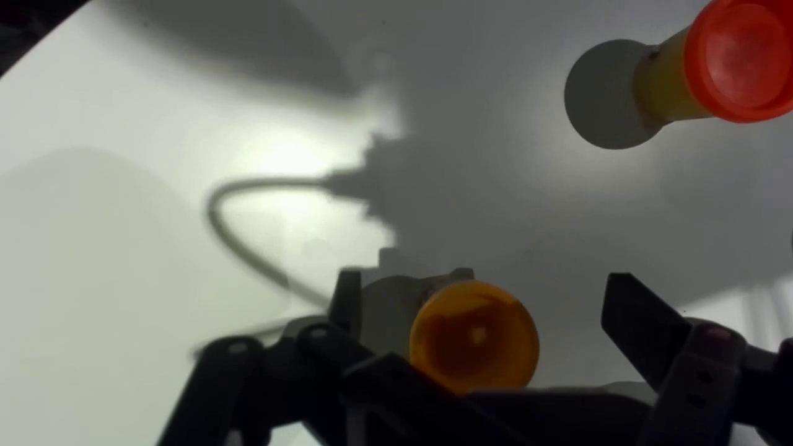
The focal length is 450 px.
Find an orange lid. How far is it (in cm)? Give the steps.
Position in the image: (474, 342)
Edges: (409, 343), (535, 329)
Span in the image = sqrt((535 - 409)^2 + (343 - 329)^2) = 127 px
Physical span ≈ 4.9 cm
Depth = focal length * physical span / span in the image = 450 * 4.9 / 127 = 17.4 cm
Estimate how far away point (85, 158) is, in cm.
21.5
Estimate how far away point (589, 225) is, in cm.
23.0
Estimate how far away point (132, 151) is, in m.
0.216
